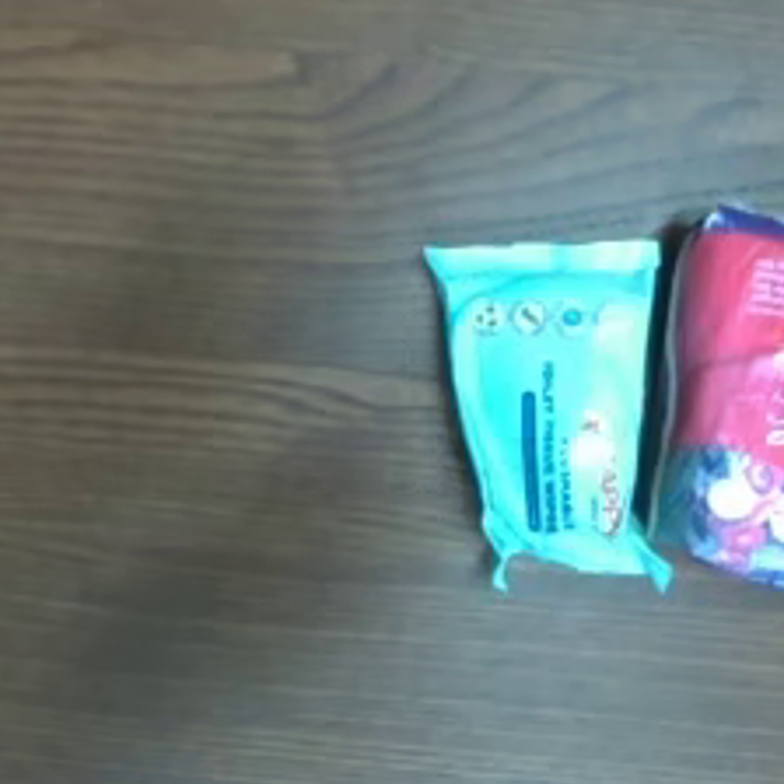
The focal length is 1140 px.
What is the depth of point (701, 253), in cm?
40.5
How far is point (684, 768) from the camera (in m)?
0.429
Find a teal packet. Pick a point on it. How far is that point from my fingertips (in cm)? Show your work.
Where the fingertips would meet: pixel (431, 634), depth ~ 9.5 cm
Teal packet: pixel (551, 302), depth ~ 42.1 cm
Forward = object depth - fingertip depth = 42.1 - 9.5 = 32.6 cm
Right of the fingertips ~ 4.1 cm
Down from the fingertips ~ -0.8 cm
Total distance = sqrt(forward**2 + right**2 + down**2) = sqrt(32.6**2 + 4.1**2 + (-0.8)**2) = 32.9 cm
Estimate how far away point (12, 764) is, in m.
0.419
